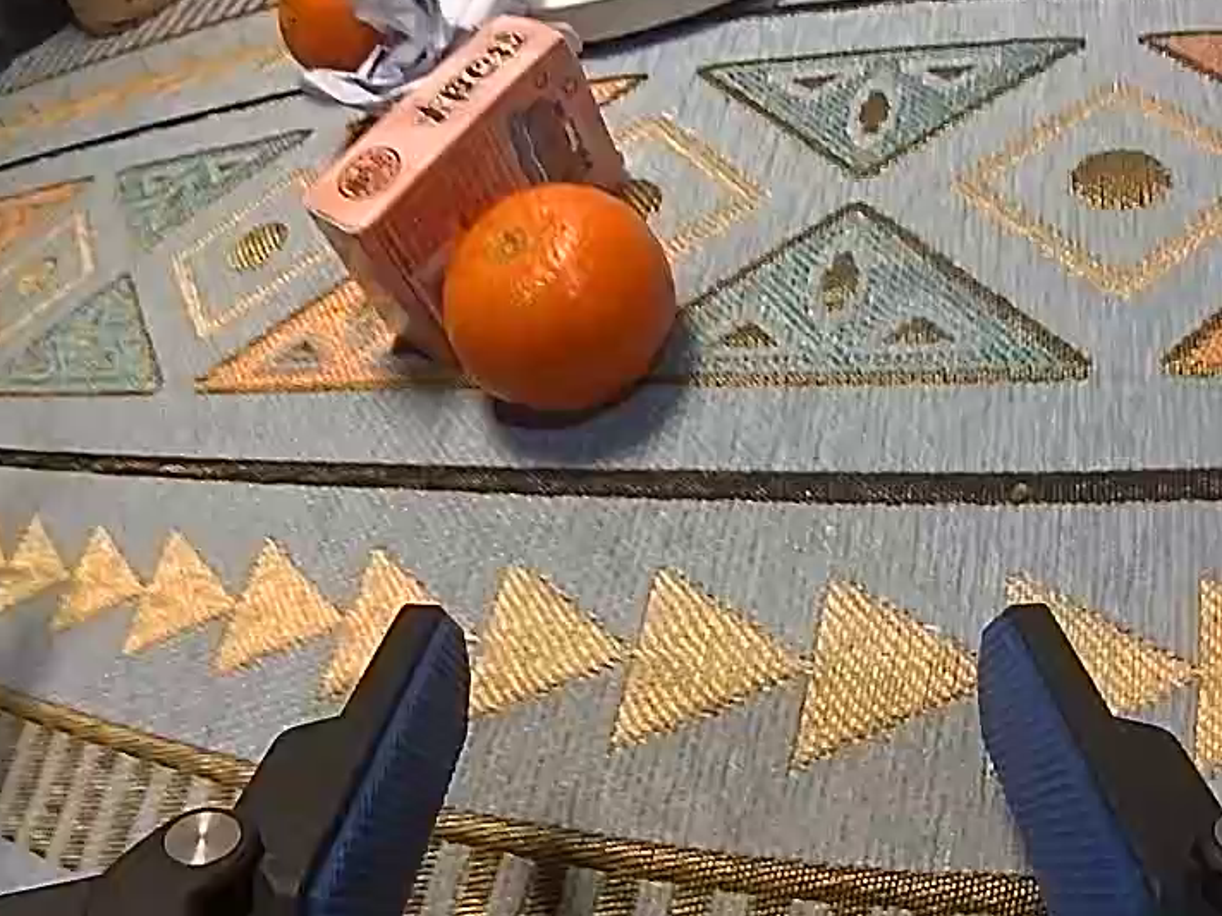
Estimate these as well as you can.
Fingers open to 3.2 in. Is the orange @ 554,280 too wide for them? Return a boolean.

False

which way does the orange @ 554,280 move in the image to get to the small pink carton @ 507,110, up or down?

Up.

